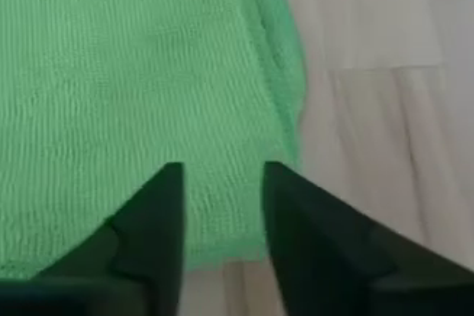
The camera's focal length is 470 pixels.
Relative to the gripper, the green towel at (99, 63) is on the left.
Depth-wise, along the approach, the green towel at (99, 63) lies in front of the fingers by 3.2 in.
